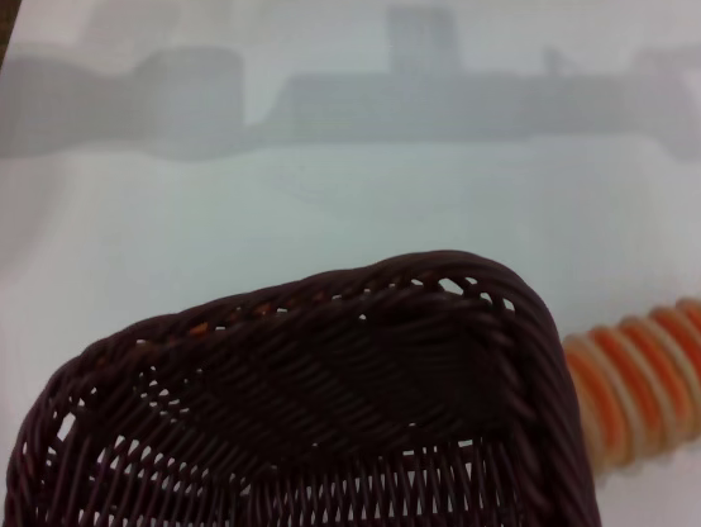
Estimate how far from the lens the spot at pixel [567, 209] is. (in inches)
17.4
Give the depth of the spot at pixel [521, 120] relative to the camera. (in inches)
18.7
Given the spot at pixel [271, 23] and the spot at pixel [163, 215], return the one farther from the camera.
spot at pixel [271, 23]
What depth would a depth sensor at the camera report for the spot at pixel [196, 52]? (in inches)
19.2
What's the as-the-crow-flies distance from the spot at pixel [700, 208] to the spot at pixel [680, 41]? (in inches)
5.6
